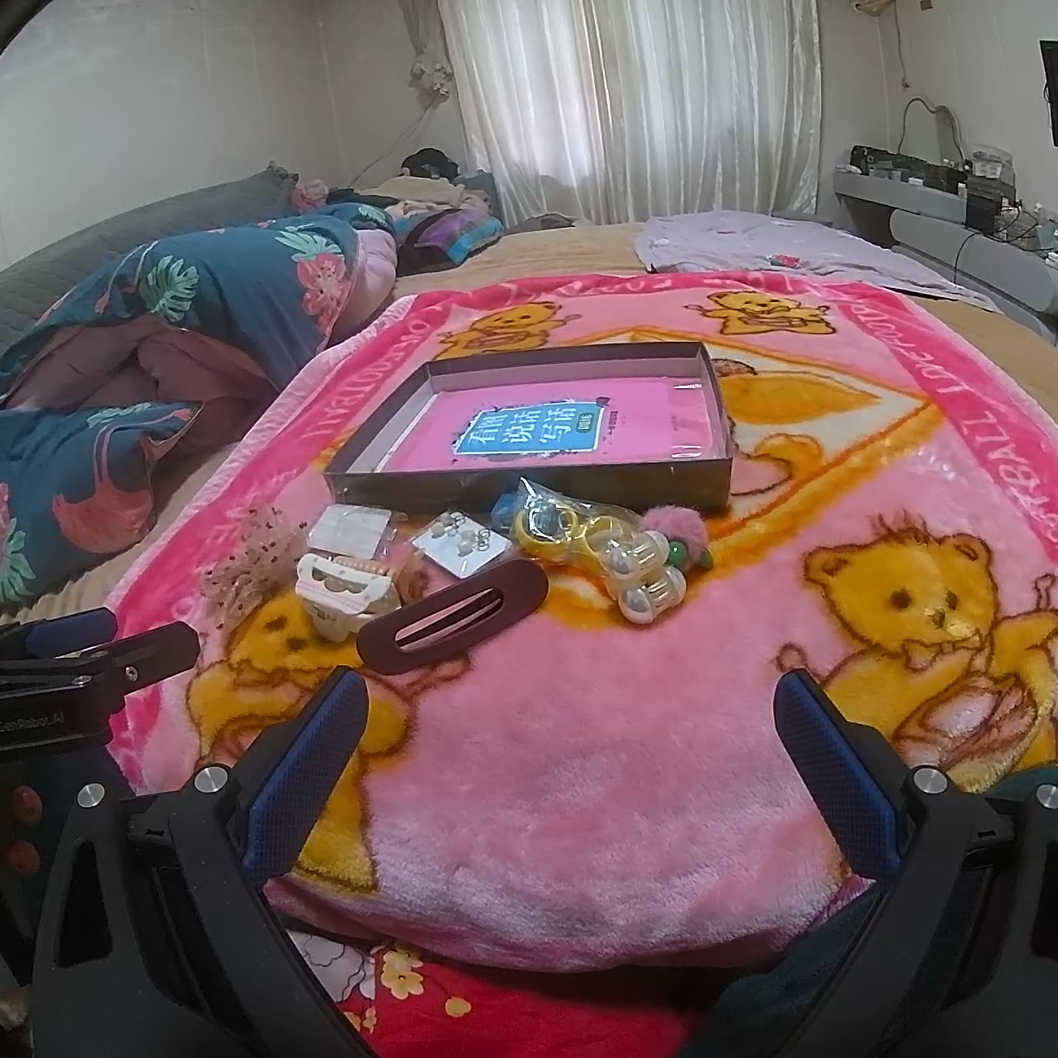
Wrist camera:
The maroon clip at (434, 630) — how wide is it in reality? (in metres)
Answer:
roughly 0.033 metres
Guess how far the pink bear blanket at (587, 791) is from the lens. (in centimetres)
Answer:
The depth is 20.0 centimetres.
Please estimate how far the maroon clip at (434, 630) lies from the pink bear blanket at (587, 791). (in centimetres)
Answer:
Just about 11.0 centimetres.
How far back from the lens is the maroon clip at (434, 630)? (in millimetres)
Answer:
246 millimetres or so.
